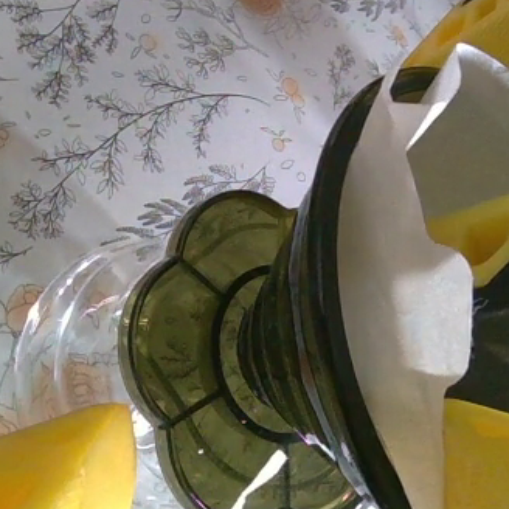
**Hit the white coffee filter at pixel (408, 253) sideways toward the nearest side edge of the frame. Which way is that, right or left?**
Right.

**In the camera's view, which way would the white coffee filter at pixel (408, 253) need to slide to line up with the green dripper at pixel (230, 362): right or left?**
Left.

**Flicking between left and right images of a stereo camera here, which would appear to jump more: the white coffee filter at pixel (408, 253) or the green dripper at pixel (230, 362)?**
The white coffee filter.

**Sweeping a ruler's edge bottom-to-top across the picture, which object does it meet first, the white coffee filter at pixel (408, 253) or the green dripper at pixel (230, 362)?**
The green dripper.

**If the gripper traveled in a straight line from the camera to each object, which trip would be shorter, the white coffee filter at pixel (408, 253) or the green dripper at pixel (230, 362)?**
The white coffee filter.

